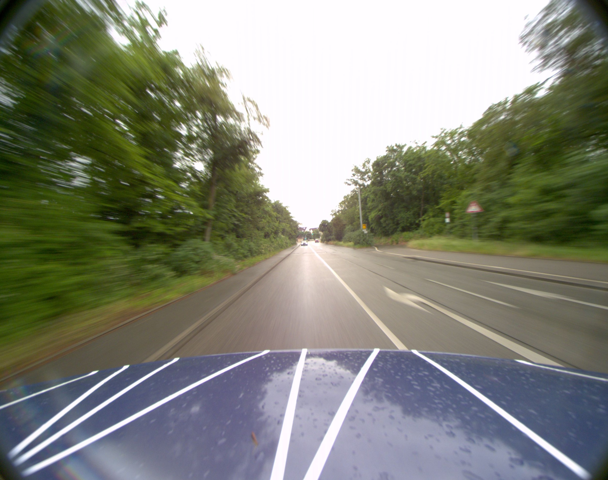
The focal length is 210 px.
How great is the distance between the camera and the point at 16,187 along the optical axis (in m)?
4.99

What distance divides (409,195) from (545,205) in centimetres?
2499

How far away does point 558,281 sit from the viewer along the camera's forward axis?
20.6 feet

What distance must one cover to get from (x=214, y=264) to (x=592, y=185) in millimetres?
15719

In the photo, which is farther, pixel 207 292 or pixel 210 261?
pixel 210 261

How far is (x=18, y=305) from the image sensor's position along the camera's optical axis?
12.8ft

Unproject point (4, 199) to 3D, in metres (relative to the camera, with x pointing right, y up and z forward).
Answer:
(-6.75, 0.95, 4.79)

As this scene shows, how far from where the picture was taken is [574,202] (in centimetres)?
889

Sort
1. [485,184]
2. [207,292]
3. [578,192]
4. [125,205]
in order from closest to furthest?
[207,292] → [125,205] → [578,192] → [485,184]

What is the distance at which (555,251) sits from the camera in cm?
927

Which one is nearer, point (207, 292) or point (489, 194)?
point (207, 292)

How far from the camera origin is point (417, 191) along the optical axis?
37.0 m

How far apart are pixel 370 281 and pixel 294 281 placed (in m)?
3.02

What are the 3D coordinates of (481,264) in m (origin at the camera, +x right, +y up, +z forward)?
(8.16, -1.03, 9.85)

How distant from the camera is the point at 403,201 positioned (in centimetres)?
3859

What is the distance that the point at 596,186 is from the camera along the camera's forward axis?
317 inches

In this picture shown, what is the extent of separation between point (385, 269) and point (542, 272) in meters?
5.38

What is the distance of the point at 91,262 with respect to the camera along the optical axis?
530 cm

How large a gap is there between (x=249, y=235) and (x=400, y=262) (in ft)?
38.9

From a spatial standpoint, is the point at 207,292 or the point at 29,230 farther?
the point at 207,292

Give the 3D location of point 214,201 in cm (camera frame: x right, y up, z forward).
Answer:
(-512, 228, 1203)

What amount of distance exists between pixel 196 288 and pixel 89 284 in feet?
8.73

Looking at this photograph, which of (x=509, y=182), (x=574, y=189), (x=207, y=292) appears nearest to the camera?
(x=207, y=292)
